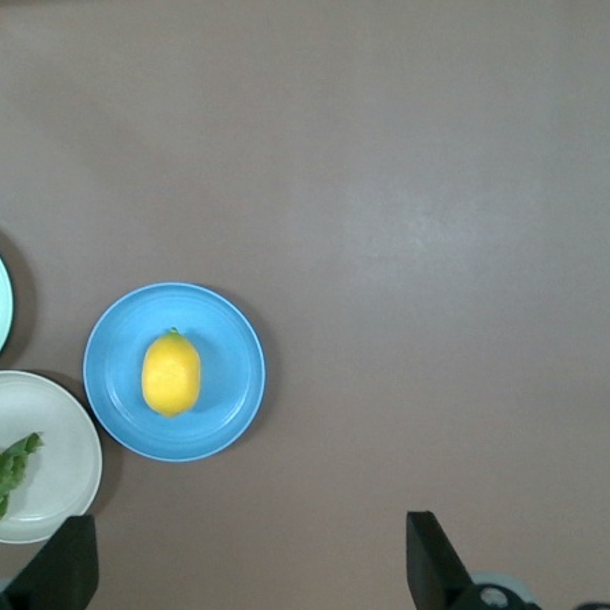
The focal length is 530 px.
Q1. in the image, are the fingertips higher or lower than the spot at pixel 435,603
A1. Higher

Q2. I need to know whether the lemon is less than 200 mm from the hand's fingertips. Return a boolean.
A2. False

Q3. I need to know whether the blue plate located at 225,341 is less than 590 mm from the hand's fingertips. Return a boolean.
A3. True

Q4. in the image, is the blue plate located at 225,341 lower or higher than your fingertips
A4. Higher

